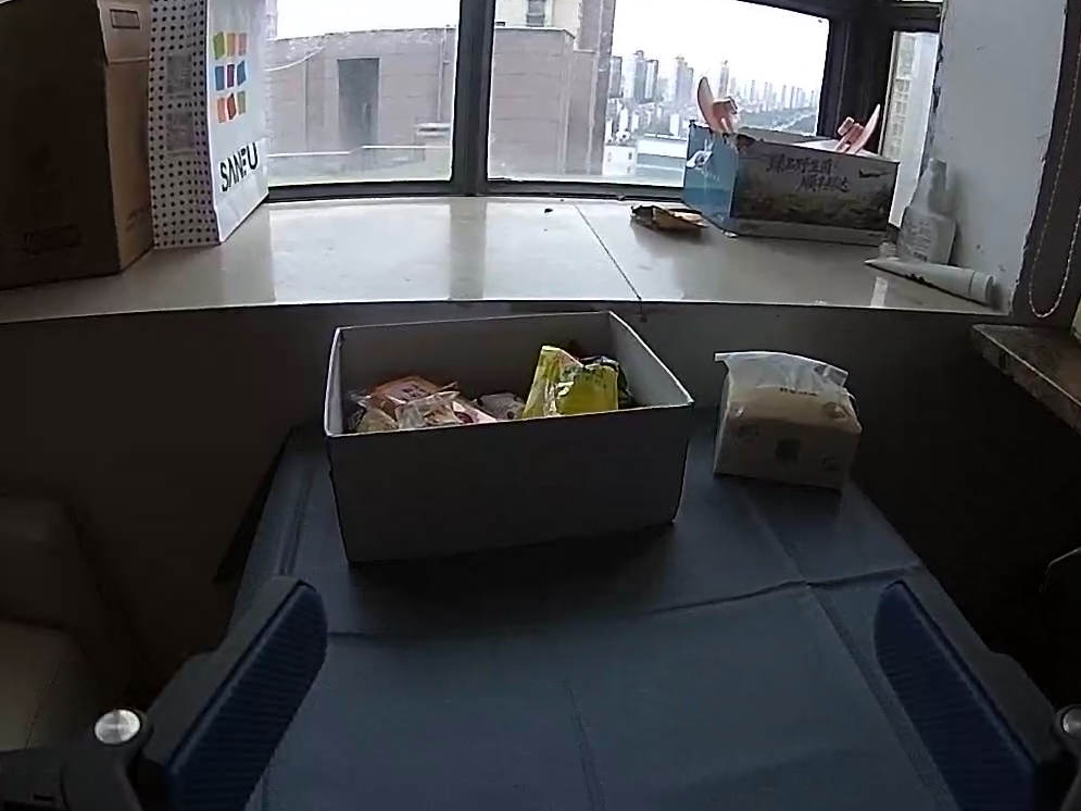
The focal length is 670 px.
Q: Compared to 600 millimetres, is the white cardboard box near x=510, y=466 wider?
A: no
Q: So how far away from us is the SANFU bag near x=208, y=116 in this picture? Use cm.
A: 74.8 centimetres.
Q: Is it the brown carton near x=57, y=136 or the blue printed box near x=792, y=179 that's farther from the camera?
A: The blue printed box is more distant.
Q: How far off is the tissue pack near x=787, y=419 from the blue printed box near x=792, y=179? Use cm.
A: I get 53.7 centimetres.
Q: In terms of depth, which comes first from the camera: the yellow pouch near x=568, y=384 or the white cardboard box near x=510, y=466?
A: The white cardboard box is nearer.
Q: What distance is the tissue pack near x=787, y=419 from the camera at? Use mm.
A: Maybe 623 millimetres.
